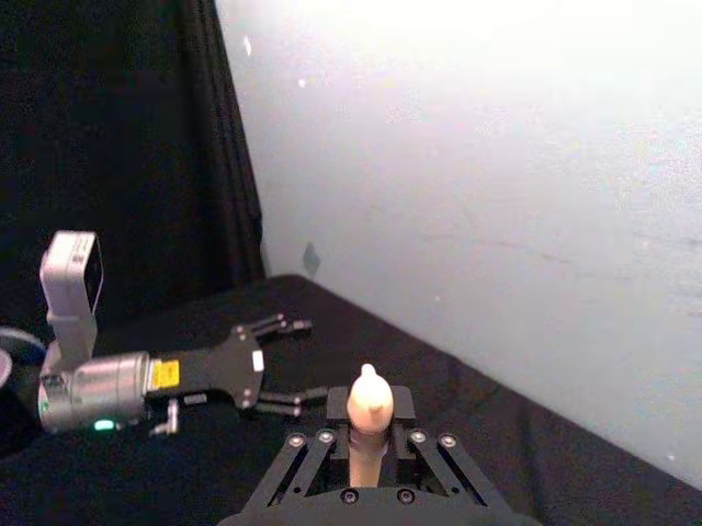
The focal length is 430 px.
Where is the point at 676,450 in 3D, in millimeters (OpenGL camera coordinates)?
(297, -171, -389)

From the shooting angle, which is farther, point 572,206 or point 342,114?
point 342,114

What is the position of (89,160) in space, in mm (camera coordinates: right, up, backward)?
(-494, 197, -818)

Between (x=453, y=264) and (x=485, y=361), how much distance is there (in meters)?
0.13

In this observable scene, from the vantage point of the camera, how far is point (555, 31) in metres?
0.37

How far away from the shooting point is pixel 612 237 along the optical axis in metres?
0.38

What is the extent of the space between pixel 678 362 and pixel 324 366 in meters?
0.40

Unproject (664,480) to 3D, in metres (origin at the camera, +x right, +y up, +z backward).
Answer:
(0.282, -0.194, -0.382)

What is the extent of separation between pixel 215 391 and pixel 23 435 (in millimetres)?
146

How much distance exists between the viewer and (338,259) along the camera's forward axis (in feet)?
2.53

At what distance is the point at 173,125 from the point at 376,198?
51.2cm

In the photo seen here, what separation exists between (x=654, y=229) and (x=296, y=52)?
1.861ft

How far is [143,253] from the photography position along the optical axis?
0.92 metres

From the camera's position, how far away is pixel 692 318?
34.7 centimetres

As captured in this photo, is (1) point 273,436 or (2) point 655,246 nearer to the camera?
(2) point 655,246

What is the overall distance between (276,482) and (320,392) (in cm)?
25.7

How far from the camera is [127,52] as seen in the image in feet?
2.66

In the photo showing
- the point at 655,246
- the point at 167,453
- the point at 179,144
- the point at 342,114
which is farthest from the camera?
the point at 179,144

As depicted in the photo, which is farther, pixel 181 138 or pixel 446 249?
pixel 181 138

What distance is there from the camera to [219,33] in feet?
2.85

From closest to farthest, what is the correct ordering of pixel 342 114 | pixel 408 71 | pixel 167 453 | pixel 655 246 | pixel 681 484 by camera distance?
pixel 655 246 < pixel 681 484 < pixel 167 453 < pixel 408 71 < pixel 342 114

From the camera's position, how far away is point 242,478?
43.1 cm

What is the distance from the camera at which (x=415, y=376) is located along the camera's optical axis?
0.56 m
